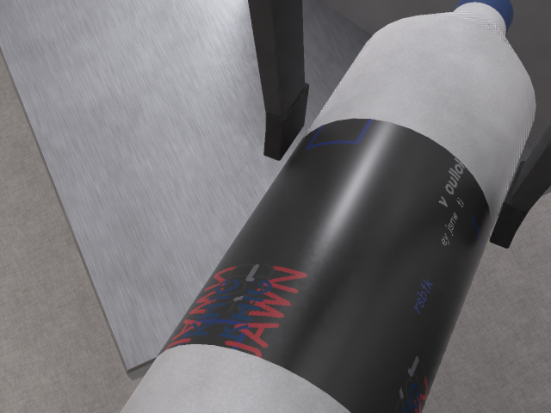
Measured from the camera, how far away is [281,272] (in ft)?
0.87

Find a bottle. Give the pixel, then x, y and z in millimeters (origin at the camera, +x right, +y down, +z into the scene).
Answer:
[362, 233], at (29, 9, 276)

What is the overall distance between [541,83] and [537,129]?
0.05 m

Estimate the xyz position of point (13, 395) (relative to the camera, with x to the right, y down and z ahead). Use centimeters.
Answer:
(-37.3, 26.9, 117.8)

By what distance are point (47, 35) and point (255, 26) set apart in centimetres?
41.8

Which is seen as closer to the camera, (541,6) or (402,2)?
(541,6)

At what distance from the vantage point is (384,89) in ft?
1.08

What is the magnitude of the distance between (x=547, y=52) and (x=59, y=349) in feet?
2.89

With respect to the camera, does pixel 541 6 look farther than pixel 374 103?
Yes

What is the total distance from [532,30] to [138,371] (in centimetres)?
34.9

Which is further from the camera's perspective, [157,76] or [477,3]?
[157,76]

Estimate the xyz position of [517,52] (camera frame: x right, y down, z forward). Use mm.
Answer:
(164, -104, 559)

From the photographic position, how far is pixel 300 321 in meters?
0.25

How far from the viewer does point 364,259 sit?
269mm

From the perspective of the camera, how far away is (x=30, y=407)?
3.844 ft

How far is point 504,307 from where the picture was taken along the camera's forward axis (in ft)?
4.02

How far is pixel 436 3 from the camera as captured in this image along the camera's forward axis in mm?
578

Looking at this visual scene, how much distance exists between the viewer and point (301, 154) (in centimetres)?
31.9
